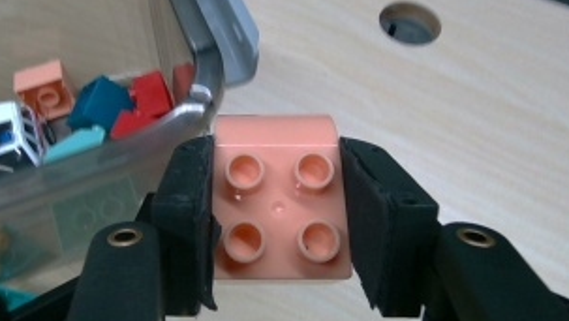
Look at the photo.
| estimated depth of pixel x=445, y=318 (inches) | 2.6 |
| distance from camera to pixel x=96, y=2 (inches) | 9.6 |
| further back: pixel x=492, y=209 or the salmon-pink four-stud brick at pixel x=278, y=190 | pixel x=492, y=209 |
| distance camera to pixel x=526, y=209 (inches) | 10.8 |
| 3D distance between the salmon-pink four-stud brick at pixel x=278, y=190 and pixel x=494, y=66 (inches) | 11.7 |
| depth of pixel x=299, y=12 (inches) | 13.4 |
